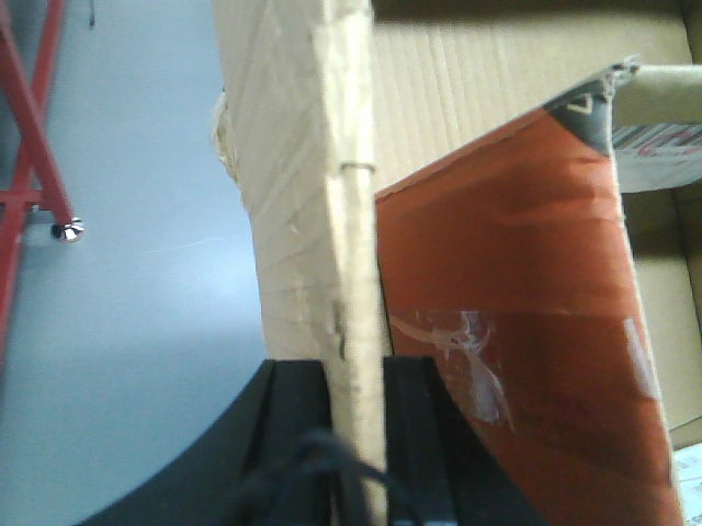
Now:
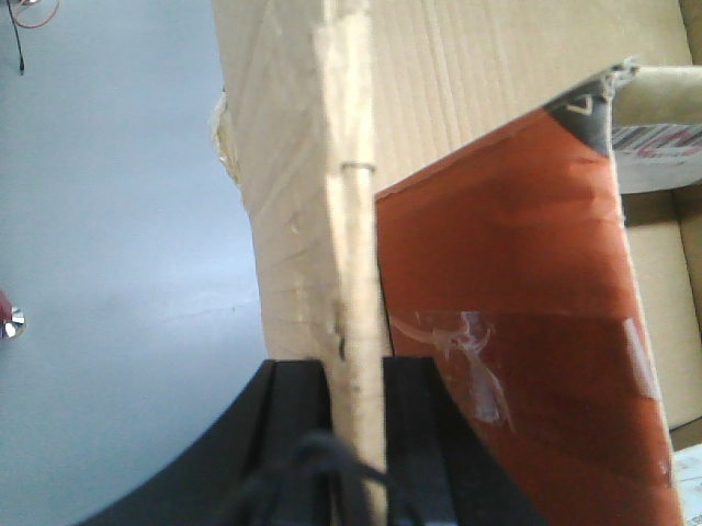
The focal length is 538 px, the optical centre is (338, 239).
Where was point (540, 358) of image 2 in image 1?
[536, 356]
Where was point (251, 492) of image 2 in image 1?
on the gripper
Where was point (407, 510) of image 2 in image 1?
on the gripper
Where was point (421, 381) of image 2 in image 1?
on the gripper
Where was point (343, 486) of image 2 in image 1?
on the gripper
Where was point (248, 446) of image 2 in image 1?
on the gripper
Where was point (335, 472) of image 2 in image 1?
on the gripper
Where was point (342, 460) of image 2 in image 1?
on the gripper
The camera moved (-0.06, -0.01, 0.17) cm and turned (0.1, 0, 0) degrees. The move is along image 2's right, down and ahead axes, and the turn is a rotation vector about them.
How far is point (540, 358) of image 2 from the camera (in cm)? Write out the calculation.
In image 1: (536, 356)
Lens distortion: small
Corrected for the turn = (536, 356) rotated by (-0.1, 0, 0) degrees = (536, 357)
Shift in x = 536 - 540 = -4 px, too small to triangulate
Depth ≈ 17.1 cm
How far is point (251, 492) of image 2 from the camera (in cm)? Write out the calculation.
In image 1: it moves with the camera, so can't triangulate
Depth ≈ 7.3 cm
